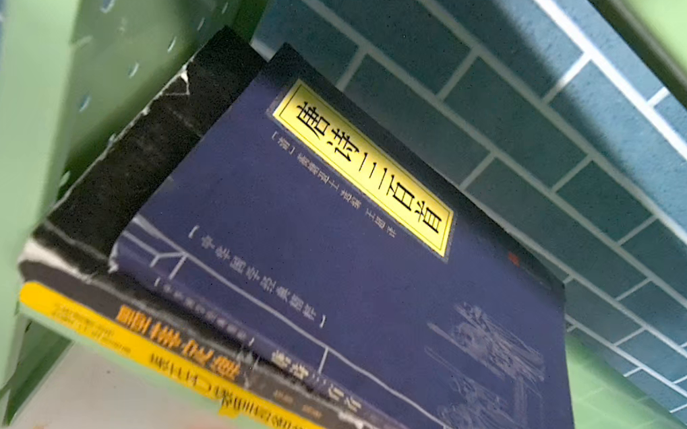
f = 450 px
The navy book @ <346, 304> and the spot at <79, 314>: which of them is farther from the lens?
The navy book @ <346, 304> is the farther one.

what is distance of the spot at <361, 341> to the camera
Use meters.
Its depth is about 0.146 m.

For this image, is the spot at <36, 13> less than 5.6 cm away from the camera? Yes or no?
No.

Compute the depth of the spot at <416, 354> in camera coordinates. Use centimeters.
I'd estimate 15.7 cm.

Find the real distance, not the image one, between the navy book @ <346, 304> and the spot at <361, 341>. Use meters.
I'd say 0.013 m.

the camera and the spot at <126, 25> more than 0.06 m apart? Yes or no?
Yes.

